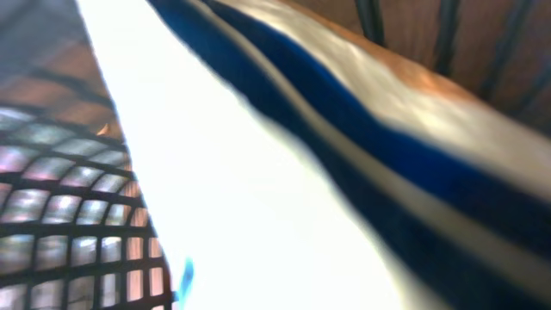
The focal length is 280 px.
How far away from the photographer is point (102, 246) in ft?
0.783

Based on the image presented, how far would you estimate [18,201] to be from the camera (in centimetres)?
19.6

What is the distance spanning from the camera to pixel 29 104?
146 mm

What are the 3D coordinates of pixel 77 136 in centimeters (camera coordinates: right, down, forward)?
(-12.9, -1.2, 17.9)

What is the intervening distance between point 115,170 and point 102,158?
0.070 feet

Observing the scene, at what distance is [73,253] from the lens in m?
0.220

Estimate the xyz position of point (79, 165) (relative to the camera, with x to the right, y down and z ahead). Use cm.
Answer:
(-15.0, 0.8, 21.0)

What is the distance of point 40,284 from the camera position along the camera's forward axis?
199 millimetres

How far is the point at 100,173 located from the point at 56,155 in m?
0.039

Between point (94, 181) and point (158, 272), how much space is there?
0.365 feet

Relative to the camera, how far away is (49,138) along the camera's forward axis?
17.5 centimetres

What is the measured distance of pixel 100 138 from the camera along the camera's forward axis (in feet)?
0.609

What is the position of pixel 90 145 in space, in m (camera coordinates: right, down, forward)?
(-0.129, -0.007, 0.192)

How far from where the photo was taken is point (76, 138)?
0.593 feet

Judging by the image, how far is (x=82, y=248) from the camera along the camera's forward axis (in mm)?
226

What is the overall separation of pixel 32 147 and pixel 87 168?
0.134 ft

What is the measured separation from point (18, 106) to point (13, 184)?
3.14 inches
